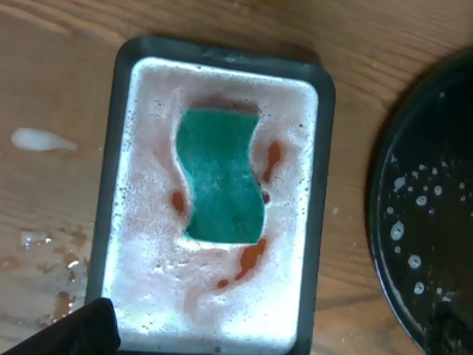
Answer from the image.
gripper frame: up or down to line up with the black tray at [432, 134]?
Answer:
Down.
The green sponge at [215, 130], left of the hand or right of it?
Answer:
Left.
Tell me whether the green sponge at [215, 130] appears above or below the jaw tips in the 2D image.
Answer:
Above.
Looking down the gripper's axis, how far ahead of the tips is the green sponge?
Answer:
0.265 meters.
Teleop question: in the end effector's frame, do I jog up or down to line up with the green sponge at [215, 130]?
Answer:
Down.
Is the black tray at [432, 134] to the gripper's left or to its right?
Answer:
Right.
